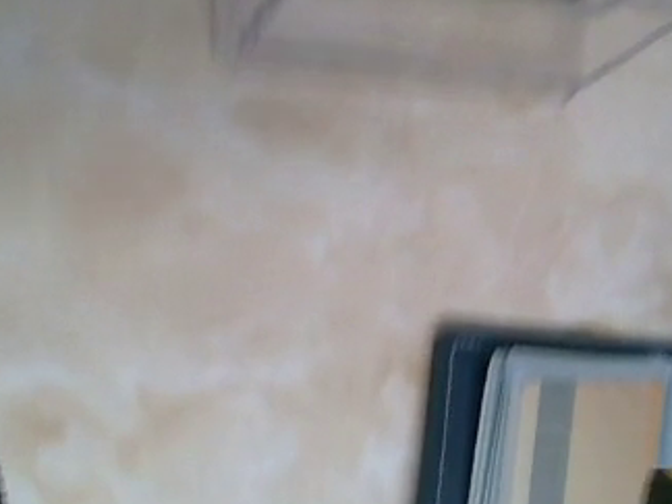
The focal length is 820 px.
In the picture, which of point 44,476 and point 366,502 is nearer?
point 44,476

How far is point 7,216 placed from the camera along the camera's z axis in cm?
16.6

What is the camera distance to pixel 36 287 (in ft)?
0.56

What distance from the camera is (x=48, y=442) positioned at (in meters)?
0.17

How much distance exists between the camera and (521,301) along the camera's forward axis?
230 millimetres

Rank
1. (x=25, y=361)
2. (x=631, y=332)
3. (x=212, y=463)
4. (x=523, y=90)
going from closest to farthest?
(x=25, y=361)
(x=212, y=463)
(x=523, y=90)
(x=631, y=332)

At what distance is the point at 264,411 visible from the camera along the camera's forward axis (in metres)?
0.20

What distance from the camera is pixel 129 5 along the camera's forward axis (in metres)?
0.17

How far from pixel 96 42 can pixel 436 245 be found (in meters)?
0.10

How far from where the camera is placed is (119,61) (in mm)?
175

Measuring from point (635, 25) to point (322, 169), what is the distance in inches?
4.52

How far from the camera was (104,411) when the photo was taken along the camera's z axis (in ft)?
0.59

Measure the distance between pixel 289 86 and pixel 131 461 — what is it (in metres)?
0.09

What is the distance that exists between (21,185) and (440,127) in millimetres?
105

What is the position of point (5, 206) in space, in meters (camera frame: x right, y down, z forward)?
(-0.068, -0.009, 0.166)

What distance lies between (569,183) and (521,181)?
0.058ft

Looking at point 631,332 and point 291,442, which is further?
point 631,332

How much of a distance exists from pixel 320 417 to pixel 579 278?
8.9cm

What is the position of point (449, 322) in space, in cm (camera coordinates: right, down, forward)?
(3.0, 1.8, 21.9)

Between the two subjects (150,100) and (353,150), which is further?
(353,150)

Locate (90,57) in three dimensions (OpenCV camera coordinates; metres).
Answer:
(-0.053, -0.042, 0.172)

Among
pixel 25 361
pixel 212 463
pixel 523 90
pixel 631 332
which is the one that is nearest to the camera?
pixel 25 361

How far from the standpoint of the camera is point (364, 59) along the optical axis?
0.20 m
